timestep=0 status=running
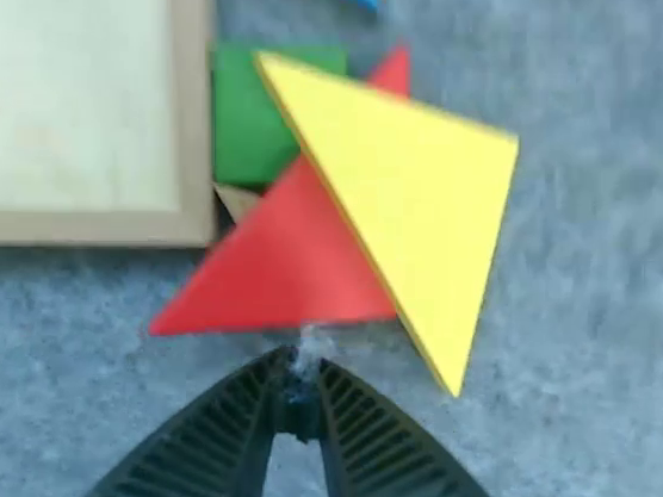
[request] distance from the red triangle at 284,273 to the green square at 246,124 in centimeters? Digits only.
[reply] 4.0
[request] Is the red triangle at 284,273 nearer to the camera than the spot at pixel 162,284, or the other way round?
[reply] red triangle at 284,273
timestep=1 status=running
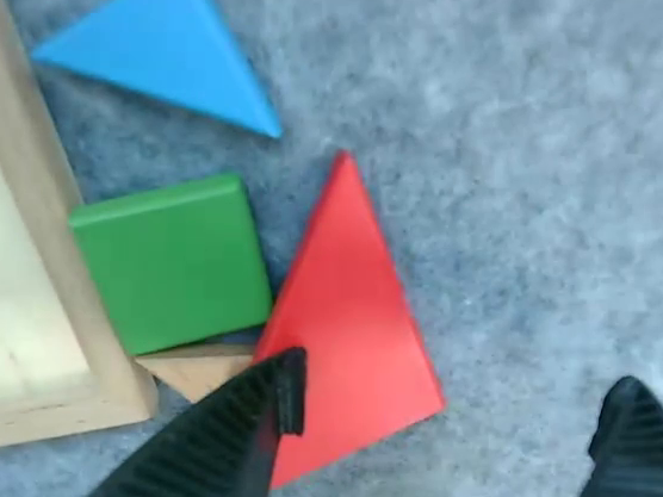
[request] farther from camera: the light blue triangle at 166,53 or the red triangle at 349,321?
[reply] red triangle
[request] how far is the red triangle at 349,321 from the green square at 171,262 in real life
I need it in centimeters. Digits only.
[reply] 4.1
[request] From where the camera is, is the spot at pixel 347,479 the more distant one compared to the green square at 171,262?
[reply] yes
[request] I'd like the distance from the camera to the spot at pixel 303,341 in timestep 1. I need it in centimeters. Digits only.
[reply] 12.2
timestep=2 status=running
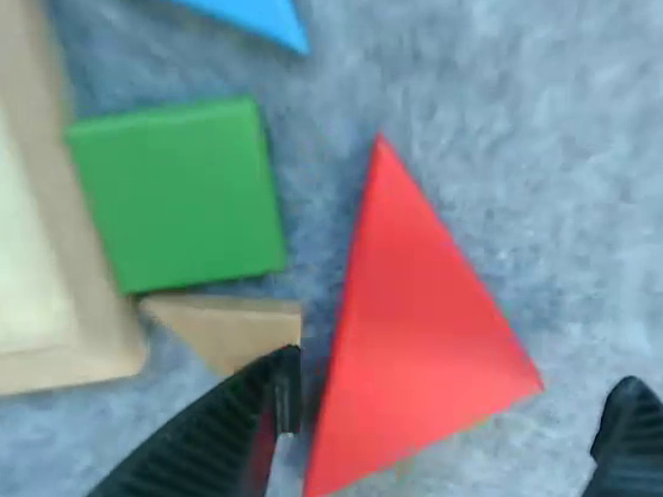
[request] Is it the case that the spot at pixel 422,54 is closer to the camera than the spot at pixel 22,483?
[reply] yes
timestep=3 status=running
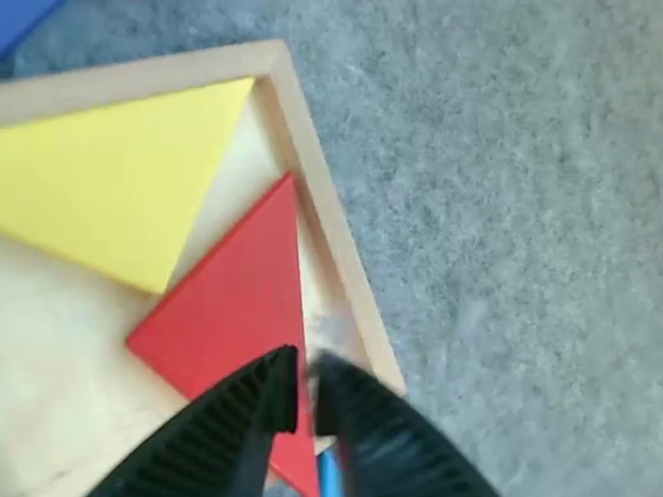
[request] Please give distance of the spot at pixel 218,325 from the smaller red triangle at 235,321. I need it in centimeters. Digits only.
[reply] 0.5
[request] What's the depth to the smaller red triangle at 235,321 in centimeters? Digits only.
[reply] 15.6
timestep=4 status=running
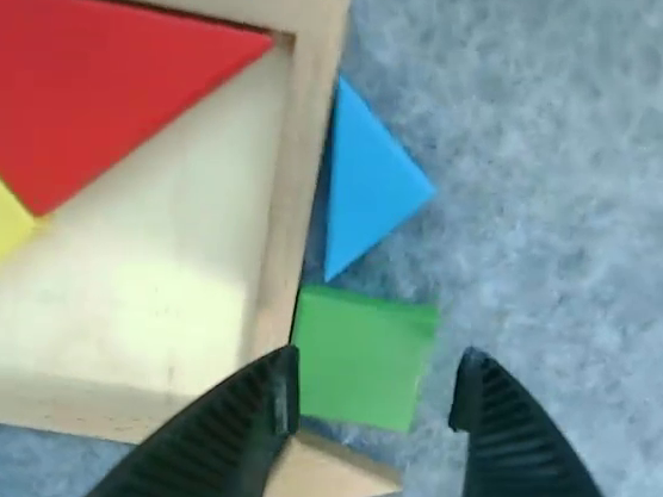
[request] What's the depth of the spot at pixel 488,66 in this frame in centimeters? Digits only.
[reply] 12.5
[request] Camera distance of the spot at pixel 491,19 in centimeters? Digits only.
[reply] 12.2
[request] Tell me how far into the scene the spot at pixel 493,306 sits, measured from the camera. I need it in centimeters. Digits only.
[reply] 14.2
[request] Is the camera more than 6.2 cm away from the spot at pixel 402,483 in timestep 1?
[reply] yes
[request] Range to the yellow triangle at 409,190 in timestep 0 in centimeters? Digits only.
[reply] 12.4
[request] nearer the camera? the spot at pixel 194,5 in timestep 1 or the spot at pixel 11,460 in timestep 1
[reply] spot at pixel 194,5 in timestep 1
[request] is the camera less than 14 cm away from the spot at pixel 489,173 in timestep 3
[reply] no
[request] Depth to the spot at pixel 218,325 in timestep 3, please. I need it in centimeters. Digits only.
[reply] 15.3
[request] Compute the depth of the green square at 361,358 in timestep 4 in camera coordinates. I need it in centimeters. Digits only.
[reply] 14.4
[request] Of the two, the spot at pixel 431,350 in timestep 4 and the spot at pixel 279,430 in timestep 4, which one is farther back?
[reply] spot at pixel 431,350 in timestep 4
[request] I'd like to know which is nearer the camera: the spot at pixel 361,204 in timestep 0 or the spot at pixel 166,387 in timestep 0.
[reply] spot at pixel 361,204 in timestep 0
